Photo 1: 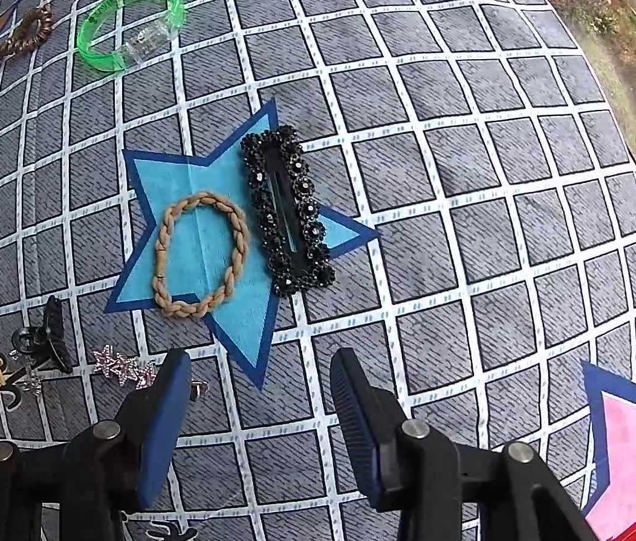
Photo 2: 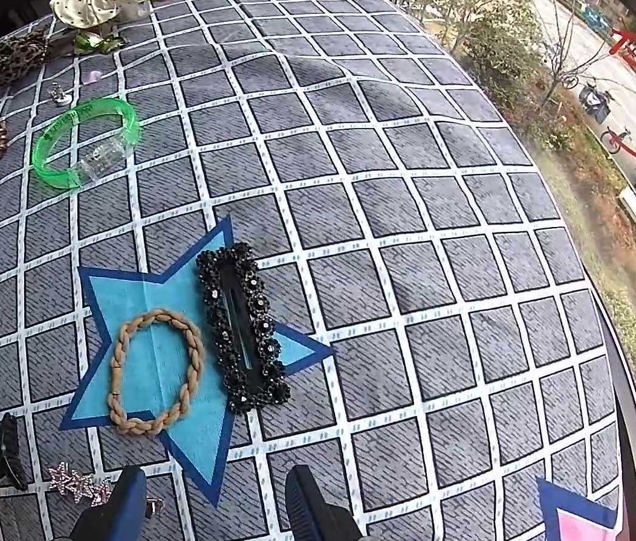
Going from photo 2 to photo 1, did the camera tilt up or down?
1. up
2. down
2
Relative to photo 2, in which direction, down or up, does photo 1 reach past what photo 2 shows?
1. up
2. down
2
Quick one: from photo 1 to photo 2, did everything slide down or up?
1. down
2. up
1
